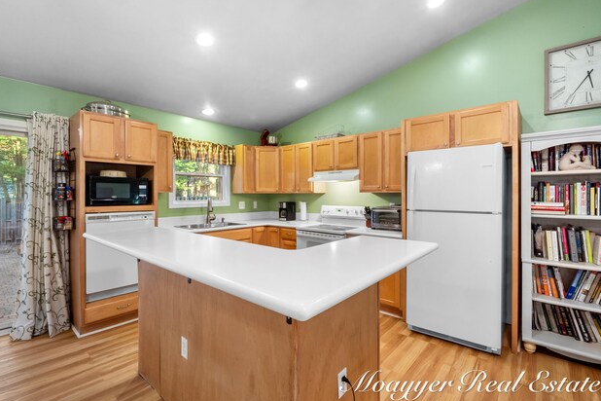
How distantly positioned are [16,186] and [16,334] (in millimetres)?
1386

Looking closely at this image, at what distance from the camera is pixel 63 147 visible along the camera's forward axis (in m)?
2.90

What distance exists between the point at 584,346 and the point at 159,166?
14.3 ft

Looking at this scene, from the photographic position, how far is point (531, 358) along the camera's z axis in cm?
228

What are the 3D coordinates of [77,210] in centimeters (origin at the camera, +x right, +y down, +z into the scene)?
(-212, 10, 276)

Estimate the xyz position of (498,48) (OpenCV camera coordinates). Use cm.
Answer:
(198, -152, 283)

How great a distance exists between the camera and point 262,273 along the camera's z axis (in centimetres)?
98

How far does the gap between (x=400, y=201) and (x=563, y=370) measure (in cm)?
200

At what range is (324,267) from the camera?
1053 millimetres

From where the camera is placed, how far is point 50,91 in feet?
9.49

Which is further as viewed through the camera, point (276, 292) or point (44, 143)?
point (44, 143)

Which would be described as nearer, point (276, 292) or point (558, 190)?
point (276, 292)

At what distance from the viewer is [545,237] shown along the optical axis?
7.84ft

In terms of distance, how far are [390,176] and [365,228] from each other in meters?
0.70

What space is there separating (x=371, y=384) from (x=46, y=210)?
10.4 feet

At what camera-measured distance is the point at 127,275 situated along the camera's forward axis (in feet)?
9.75

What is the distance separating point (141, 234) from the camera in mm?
1976

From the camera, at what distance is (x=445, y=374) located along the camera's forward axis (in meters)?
2.09

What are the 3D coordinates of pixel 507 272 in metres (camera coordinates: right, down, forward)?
(2.07, 0.71, 2.84)

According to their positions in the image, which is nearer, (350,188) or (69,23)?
(69,23)

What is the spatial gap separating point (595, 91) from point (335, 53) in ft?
7.57

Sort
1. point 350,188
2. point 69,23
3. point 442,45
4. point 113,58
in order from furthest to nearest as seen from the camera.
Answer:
1. point 350,188
2. point 442,45
3. point 113,58
4. point 69,23

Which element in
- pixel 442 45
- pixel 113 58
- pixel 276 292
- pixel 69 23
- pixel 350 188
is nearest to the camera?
pixel 276 292
